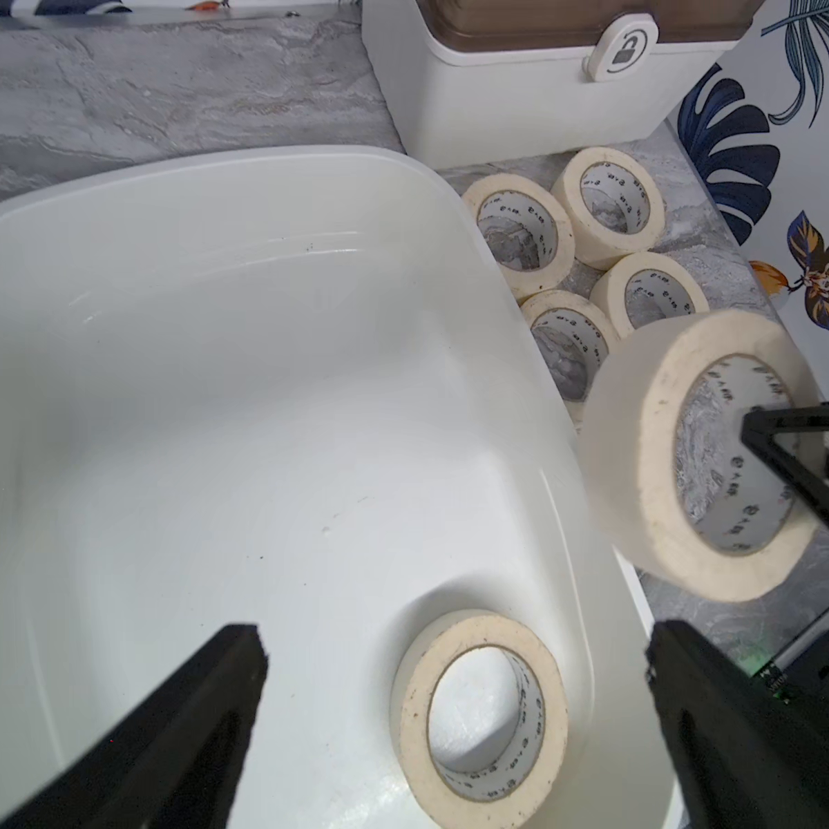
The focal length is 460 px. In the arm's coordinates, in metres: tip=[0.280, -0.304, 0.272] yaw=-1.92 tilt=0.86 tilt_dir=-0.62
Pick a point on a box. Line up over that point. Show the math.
Box: pixel (162, 359)
Spot straight below the gripper: (351, 595)
Offset right in the picture ≈ -0.145 m
Offset up in the picture ≈ 0.149 m
Picture right, in the arm's axes = (cos(yaw), sin(yaw)) = (cos(-1.92), sin(-1.92)) = (-0.342, -0.940)
Picture up, in the arm's axes = (-sin(yaw), cos(yaw)) = (0.940, -0.342)
Move = offset right × picture right + offset up × picture up = -0.145 × (-0.342, -0.940) + 0.149 × (0.940, -0.342) = (0.190, 0.085) m
Target = tip + move = (0.280, -0.304) + (0.190, 0.085) = (0.470, -0.219) m
Length of the move = √(0.190² + 0.085²) = 0.208 m
Lined up to begin with (within 0.02 m)? 0.208 ≥ 0.02, so no
